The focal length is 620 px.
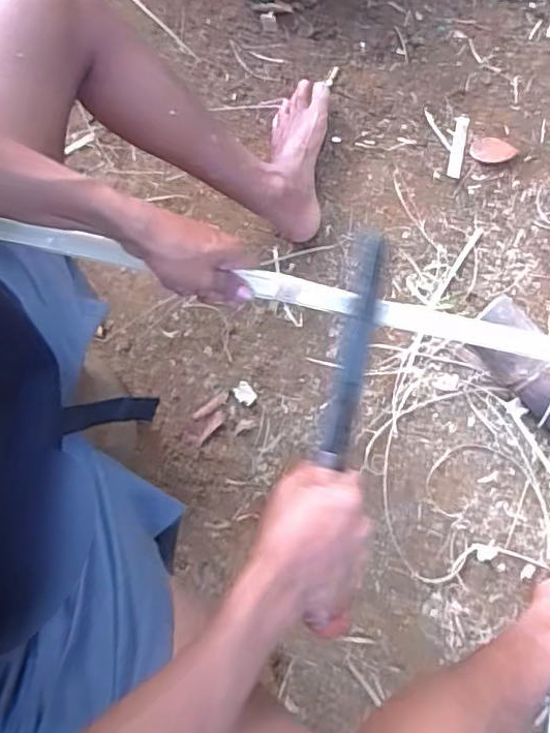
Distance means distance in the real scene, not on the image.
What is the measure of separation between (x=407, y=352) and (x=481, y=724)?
41.6cm

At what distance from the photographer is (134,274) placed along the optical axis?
914mm

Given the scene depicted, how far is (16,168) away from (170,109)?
28.2 cm

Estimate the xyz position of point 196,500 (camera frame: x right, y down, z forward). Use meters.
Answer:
(-0.098, 0.162, 0.885)

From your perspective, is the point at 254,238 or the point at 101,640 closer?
the point at 101,640

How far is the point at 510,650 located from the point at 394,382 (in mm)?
329

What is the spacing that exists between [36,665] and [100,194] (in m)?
0.34

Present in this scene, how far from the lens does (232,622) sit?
0.48 meters

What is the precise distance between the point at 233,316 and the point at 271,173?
213mm

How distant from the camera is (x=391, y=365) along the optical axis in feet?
2.89

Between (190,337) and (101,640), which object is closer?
(101,640)

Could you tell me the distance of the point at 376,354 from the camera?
88.0 centimetres

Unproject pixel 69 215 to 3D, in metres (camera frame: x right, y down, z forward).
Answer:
(-0.160, -0.122, 0.489)

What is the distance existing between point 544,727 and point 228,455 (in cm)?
51.0

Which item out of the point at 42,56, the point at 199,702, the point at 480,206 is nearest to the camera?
the point at 199,702

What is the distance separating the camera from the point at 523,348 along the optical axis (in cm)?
62.2

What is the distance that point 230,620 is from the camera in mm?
477

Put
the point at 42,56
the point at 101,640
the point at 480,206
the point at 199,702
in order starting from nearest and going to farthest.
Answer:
1. the point at 199,702
2. the point at 101,640
3. the point at 42,56
4. the point at 480,206

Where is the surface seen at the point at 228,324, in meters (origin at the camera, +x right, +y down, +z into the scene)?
(-0.063, -0.069, 0.899)

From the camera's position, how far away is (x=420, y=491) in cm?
87.6

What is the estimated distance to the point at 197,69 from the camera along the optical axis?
935 mm

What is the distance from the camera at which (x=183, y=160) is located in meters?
0.75

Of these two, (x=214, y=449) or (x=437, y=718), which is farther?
(x=214, y=449)
